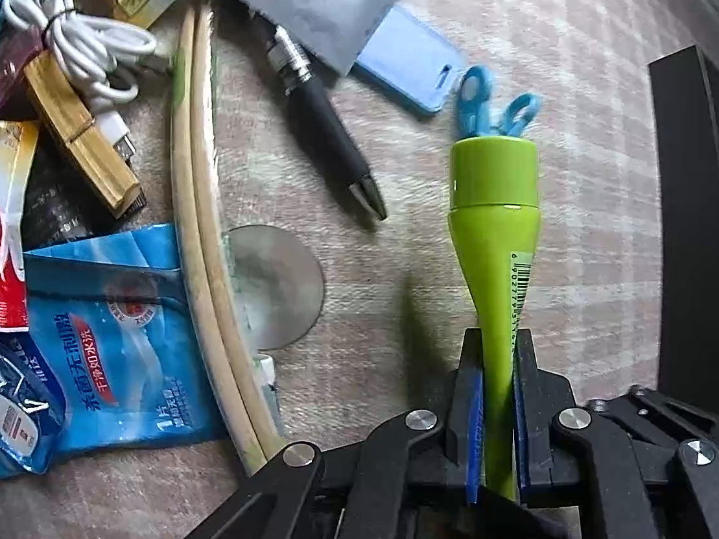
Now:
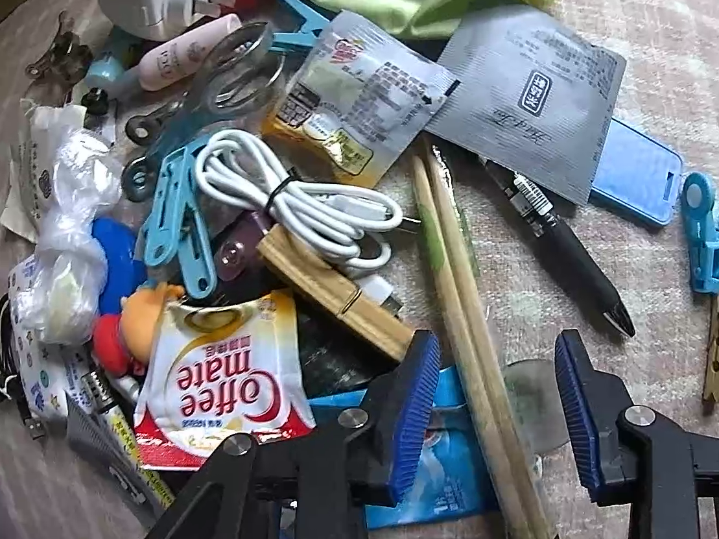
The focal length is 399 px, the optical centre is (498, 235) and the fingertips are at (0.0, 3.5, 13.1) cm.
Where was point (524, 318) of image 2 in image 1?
[261, 183]
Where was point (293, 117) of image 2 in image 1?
out of view
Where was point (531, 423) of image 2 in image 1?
[261, 314]
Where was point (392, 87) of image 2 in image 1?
out of view
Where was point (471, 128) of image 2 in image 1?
out of view
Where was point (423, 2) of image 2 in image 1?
out of view
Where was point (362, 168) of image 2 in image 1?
[139, 10]
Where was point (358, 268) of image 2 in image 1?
[101, 99]
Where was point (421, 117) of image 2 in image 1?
out of view
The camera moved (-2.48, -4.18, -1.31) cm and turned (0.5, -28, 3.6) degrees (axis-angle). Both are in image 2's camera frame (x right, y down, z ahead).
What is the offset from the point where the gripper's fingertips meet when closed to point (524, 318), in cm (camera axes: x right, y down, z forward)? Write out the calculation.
Same point in image 1: (261, 183)
Lens distortion: large, but it mostly cancels out here
Without the rotation = (261, 183) rotated by (-0.5, 28, -3.6) degrees = (477, 201)
Disparity in y = 201 - 318 = -117 px
Pixels from centre = 201 - 235 = -34 px
Depth = (focal length * move down - pixels from centre * move ahead) / disparity = (399 * (-4.18) - (-34) * (-1.31)) / (-117) = (-1667.82 - 44.54) / (-117) = -1712.36 / (-117) = 14.6 cm
Right of the camera = (x - centre x) * depth / focal length = (524 - 498) * 14.6 / 399 = 1.0 cm
Down from the camera = (y - centre y) * depth / focal length = (318 - 235) * 14.6 / 399 = 3.0 cm
Offset = (right, down, depth) - fingertips = (1.0, 3.0, 14.6) - (0.0, 3.5, 13.1) = (1.0, -0.5, 1.5) cm
Between the fingers? no
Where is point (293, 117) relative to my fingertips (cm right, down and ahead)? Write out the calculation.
Same point in image 1: out of view, so can't triangulate
Estimated depth: about 12.5 cm
Right of the camera: about -7.4 cm
Down from the camera: about -4.2 cm
Offset = (right, down, depth) - fingertips = (-7.4, -4.2, 12.5) - (0.0, 3.5, 13.1) = (-7.4, -7.7, -0.6) cm
Between the fingers? no
